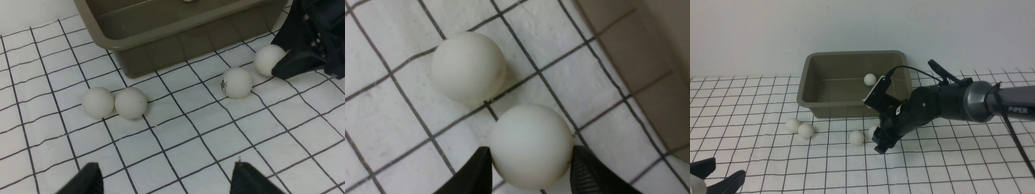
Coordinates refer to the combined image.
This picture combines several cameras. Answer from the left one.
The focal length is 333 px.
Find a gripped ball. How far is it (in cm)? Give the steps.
Location: (266, 59)
Edge pixels: (258, 73), (276, 45)
Apparent size = sqrt((276 - 258)**2 + (73 - 45)**2) = 33 px
True size ~ 4.2 cm
Depth = focal length * true size / apparent size = 333 * 4.2 / 33 = 42.4 cm
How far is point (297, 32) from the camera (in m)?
0.40
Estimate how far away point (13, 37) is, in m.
0.56
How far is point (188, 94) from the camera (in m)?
0.45
